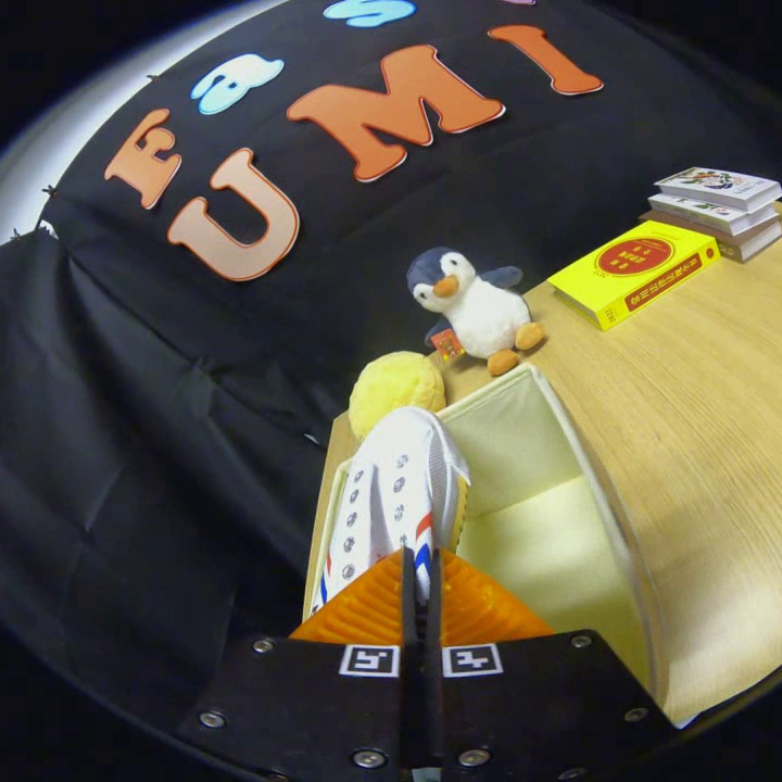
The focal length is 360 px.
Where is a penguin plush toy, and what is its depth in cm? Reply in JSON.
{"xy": [474, 305], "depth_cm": 48.4}
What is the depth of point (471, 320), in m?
0.49
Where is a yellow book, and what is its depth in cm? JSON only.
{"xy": [635, 272], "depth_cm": 42.2}
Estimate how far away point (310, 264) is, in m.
0.71
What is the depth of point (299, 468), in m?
1.06
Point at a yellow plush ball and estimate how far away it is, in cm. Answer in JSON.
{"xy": [395, 390], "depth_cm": 49.5}
